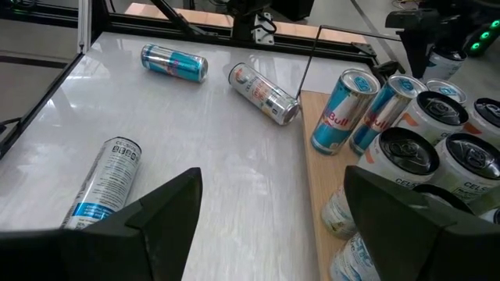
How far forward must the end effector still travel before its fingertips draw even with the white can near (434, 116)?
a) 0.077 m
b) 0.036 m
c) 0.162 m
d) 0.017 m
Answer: c)
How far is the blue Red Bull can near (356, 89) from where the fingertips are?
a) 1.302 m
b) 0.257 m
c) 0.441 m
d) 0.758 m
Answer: b)
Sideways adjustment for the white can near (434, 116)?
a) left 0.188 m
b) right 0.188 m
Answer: b)
